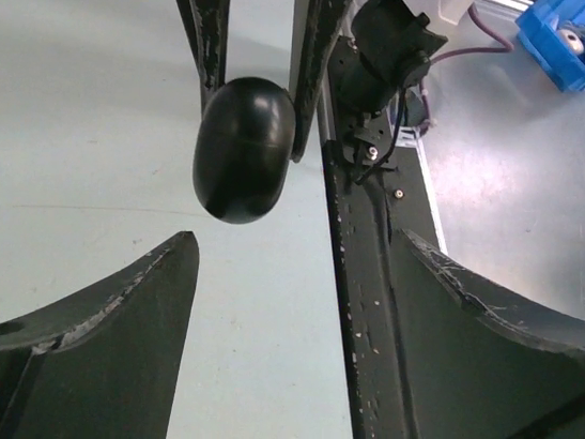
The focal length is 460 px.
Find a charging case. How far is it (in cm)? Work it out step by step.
Position in the image: (244, 149)
Edges: (227, 221), (260, 77)
Size in pixels = sqrt((260 - 227)**2 + (221 - 77)**2) = 148 px
Physical size ~ 3.8 cm
Distance = focal length * physical size / size in pixels = 460 * 3.8 / 148 = 11.8 cm
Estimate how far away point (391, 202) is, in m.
0.509
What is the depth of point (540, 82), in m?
0.744
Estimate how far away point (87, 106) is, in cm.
43.8
